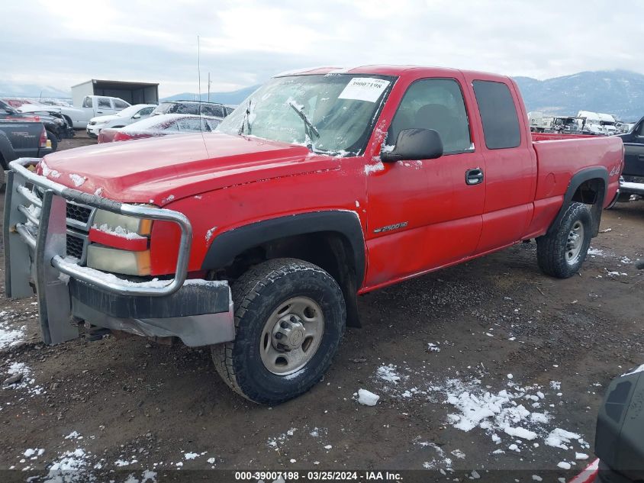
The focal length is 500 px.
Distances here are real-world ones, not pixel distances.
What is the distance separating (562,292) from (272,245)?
3.34 m

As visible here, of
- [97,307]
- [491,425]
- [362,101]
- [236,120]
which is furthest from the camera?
[236,120]

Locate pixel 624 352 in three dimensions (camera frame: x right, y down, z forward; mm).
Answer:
(2235, 823, 3725)

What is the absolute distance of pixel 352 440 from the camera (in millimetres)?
2639

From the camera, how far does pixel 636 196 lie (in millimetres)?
8473

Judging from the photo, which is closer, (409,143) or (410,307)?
(409,143)

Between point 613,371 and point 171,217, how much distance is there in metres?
3.11

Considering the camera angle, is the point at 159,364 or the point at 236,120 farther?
the point at 236,120

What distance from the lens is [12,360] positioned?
3.32m

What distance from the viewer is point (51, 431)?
2.65 metres

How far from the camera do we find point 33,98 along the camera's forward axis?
4199cm

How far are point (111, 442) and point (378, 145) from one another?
223cm

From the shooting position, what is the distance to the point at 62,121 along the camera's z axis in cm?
1730

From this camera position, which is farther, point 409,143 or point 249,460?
point 409,143

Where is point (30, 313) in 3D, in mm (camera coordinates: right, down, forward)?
(-2312, 574, 3996)

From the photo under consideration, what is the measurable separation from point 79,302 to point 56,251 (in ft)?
0.89

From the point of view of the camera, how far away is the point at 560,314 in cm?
438

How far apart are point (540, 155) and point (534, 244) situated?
254 cm

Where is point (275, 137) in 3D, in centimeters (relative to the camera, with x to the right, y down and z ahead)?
(-32, -71, 346)

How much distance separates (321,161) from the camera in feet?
9.55

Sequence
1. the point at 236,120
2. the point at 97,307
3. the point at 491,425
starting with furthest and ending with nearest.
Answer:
the point at 236,120 > the point at 491,425 > the point at 97,307

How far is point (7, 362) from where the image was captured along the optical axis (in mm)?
3294

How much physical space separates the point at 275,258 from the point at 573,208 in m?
3.43
